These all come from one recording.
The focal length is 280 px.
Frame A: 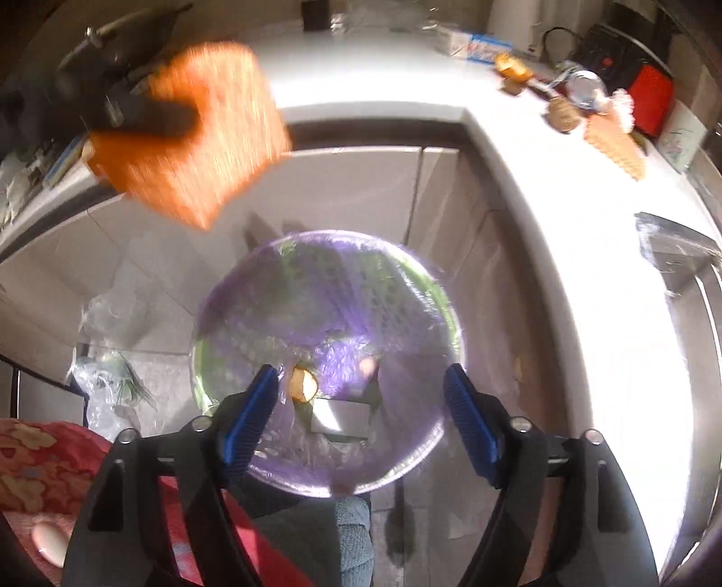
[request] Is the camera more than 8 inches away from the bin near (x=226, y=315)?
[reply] Yes.
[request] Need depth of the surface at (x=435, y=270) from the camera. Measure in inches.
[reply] 11.3
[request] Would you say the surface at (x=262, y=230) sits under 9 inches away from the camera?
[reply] No.
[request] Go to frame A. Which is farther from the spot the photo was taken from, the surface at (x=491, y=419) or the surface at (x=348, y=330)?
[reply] surface at (x=348, y=330)
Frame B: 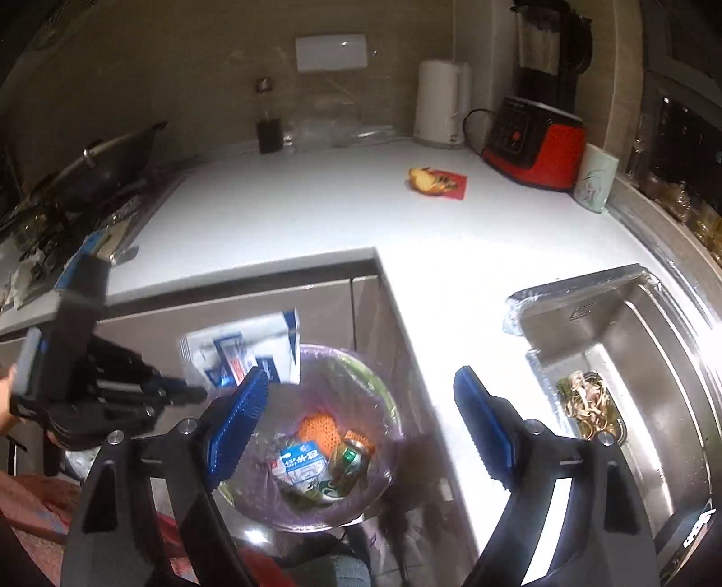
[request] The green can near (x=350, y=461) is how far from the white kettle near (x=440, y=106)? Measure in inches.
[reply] 32.2
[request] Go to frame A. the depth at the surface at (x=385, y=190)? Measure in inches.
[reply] 11.0
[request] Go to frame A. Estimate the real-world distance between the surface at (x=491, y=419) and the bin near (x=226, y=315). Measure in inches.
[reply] 11.0
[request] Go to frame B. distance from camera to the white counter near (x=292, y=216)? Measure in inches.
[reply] 15.1
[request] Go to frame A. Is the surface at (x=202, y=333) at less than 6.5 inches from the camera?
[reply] No.
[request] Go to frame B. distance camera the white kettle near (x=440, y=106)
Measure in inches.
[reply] 22.6
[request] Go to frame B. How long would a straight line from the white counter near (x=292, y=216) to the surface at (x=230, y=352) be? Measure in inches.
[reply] 9.1
